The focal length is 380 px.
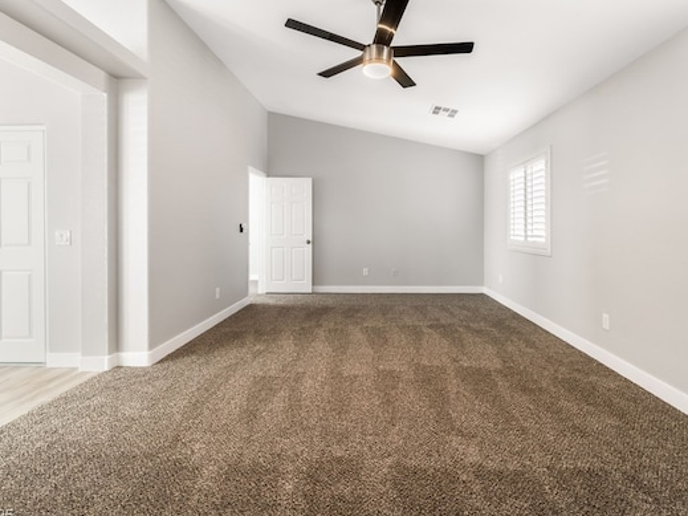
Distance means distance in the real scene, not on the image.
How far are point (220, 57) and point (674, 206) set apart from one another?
4.59 meters

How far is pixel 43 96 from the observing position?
316 cm

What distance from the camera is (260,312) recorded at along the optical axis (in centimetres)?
523

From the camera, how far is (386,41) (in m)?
2.67

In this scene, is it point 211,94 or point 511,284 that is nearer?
point 211,94

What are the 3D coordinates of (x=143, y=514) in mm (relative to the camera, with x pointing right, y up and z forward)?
(-767, -986, 1518)

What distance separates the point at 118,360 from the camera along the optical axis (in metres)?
3.21

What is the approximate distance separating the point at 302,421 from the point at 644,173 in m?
2.94

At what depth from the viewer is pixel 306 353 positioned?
3.46m

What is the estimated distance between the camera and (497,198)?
5.98m

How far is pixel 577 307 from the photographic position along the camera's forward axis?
140 inches

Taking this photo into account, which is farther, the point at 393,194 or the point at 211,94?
the point at 393,194

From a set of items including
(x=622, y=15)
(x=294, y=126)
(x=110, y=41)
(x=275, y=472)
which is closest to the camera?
(x=275, y=472)

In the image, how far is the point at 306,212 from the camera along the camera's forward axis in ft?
21.8

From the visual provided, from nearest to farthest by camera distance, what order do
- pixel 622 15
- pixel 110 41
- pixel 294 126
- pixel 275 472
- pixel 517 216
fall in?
pixel 275 472
pixel 622 15
pixel 110 41
pixel 517 216
pixel 294 126

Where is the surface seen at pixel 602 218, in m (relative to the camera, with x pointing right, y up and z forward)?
(2.27, 0.35, 3.18)

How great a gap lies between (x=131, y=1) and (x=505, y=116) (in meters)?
3.94

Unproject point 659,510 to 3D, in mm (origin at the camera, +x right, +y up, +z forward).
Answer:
(1261, -1004, 1458)

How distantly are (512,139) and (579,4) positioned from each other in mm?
3211

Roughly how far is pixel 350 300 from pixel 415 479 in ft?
14.5

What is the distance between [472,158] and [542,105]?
2.78m

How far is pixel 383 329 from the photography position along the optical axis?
4283mm

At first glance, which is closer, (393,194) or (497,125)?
(497,125)
